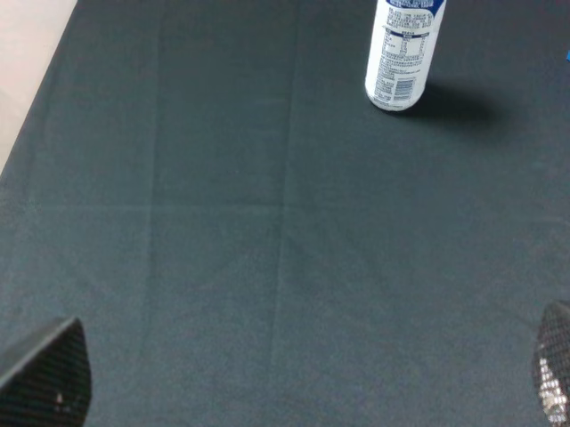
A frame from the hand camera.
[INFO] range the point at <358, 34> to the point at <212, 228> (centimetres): 25
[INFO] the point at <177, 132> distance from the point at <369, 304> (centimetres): 21
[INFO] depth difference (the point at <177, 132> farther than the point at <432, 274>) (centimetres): 7
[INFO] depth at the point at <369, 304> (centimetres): 37
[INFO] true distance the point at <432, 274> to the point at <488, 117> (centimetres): 16
